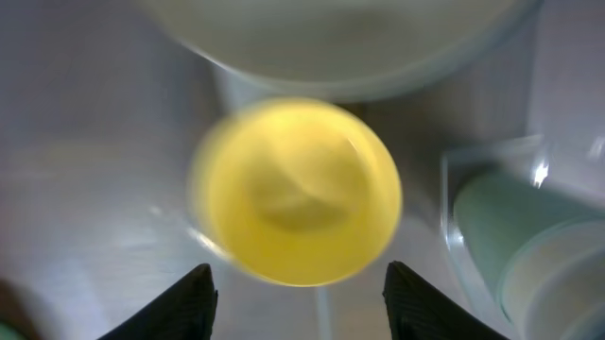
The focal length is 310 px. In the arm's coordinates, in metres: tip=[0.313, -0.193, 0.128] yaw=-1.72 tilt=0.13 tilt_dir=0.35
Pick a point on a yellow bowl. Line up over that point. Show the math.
Yellow bowl: pixel (298, 189)
Going straight down, the gripper lands at: (313, 156)
Gap right in the image ≈ -0.010 m
Gap up in the image ≈ -0.026 m
Image right, in the arm's axes = (cos(yaw), sin(yaw)) = (cos(-1.72), sin(-1.72)) = (-0.149, -0.989)
Image up, in the arm's axes = (-sin(yaw), cos(yaw)) = (0.989, -0.149)
Move = gap right * image right + gap up * image up = -0.010 * (-0.149, -0.989) + (-0.026) * (0.989, -0.149) = (-0.024, 0.014) m
Target = tip + move = (0.313, -0.193) + (-0.024, 0.014) = (0.289, -0.179) m
Length of the move = sqrt((-0.024)^2 + 0.014^2) = 0.028 m
Already lined up (within 0.02 m)? 0.028 >= 0.02, so no
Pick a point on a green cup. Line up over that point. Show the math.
Green cup: pixel (529, 246)
Going straight down, the gripper lands at: (313, 156)
Gap right in the image ≈ 0.098 m
Gap up in the image ≈ -0.010 m
Image right, in the arm's axes = (cos(yaw), sin(yaw)) = (cos(-1.72), sin(-1.72)) = (-0.149, -0.989)
Image up, in the arm's axes = (-sin(yaw), cos(yaw)) = (0.989, -0.149)
Move = gap right * image right + gap up * image up = 0.098 * (-0.149, -0.989) + (-0.010) * (0.989, -0.149) = (-0.024, -0.095) m
Target = tip + move = (0.313, -0.193) + (-0.024, -0.095) = (0.289, -0.288) m
Length of the move = sqrt((-0.024)^2 + (-0.095)^2) = 0.098 m
Already lined up (within 0.02 m)? 0.098 >= 0.02, so no
